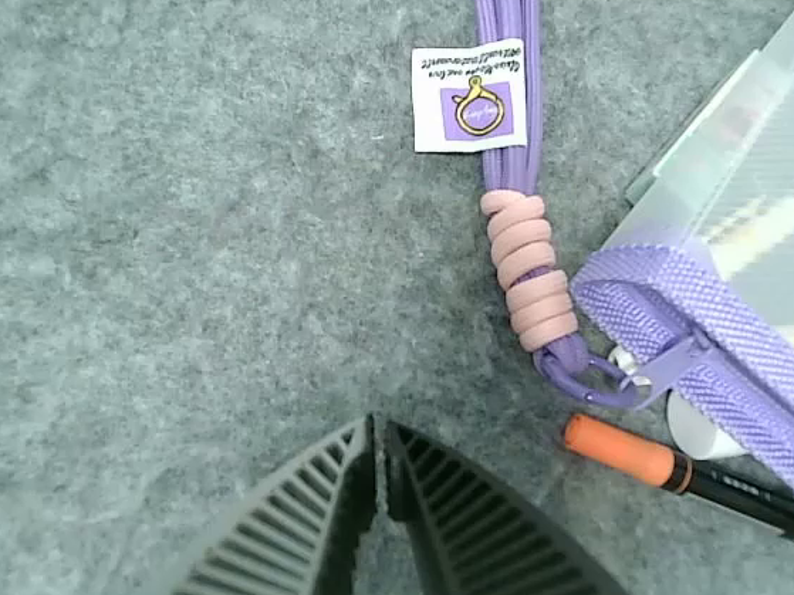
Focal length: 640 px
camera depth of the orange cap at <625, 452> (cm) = 15.6
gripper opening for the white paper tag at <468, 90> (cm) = 3.0
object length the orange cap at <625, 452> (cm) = 2.7
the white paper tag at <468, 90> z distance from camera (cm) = 17.7
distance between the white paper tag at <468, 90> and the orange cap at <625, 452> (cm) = 10.5
